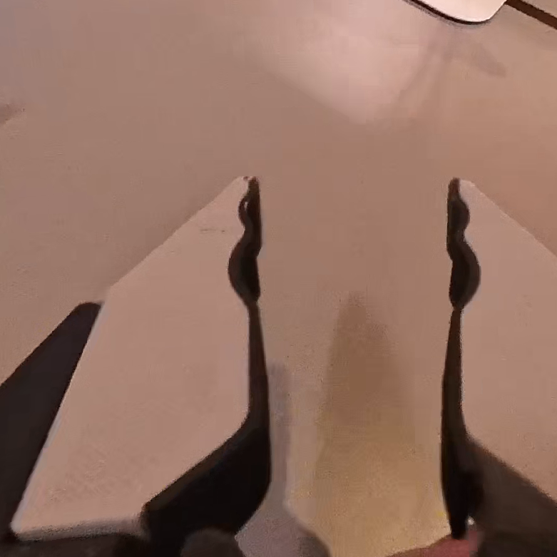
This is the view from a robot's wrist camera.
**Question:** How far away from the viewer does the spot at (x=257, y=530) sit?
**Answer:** 0.174 m

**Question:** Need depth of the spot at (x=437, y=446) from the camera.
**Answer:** 0.195 m

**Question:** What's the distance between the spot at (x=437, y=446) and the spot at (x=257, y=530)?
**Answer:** 0.065 m

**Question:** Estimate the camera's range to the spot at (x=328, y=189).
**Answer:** 0.256 m

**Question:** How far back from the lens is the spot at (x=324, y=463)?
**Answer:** 0.187 m

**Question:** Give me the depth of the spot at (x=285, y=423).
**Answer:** 0.192 m

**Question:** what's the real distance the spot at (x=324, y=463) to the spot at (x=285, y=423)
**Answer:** 0.017 m

